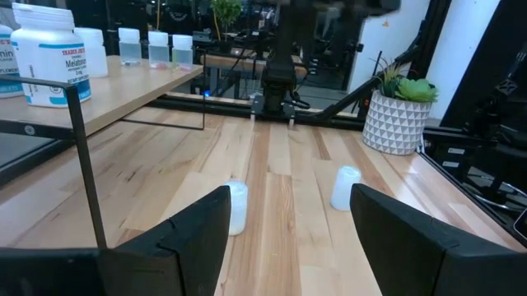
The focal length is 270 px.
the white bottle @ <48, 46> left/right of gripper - Left.
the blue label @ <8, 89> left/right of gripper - Left.
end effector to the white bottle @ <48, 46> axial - 14 cm.
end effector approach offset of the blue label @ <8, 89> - 15 cm.
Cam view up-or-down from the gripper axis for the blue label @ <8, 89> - Up.
